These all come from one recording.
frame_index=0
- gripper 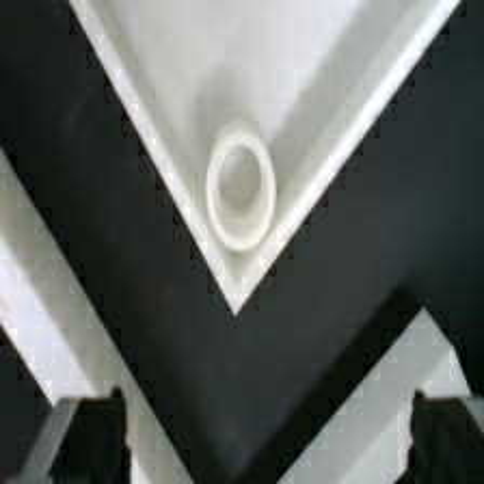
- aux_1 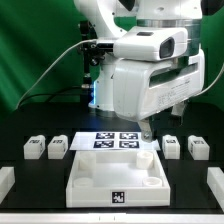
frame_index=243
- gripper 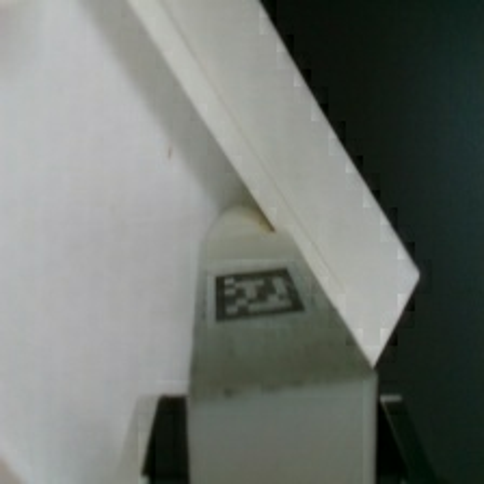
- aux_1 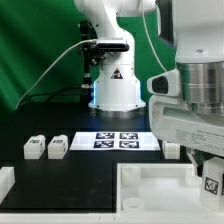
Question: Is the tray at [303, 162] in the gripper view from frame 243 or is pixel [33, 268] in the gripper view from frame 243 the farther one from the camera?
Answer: Pixel [33, 268] in the gripper view from frame 243.

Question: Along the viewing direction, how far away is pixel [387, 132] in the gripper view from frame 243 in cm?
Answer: 14.3 centimetres.

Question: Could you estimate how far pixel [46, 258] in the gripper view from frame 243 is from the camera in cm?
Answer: 14.0 centimetres.

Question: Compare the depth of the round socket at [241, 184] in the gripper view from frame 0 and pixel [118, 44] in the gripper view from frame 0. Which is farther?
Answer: The round socket at [241, 184] in the gripper view from frame 0.

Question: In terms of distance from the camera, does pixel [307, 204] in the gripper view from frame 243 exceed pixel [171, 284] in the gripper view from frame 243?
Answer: No.

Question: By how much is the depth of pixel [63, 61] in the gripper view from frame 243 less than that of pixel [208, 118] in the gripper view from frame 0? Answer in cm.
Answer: 4.6 centimetres.

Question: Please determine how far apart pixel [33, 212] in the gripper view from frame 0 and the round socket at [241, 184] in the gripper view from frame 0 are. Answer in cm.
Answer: 10.8 centimetres.

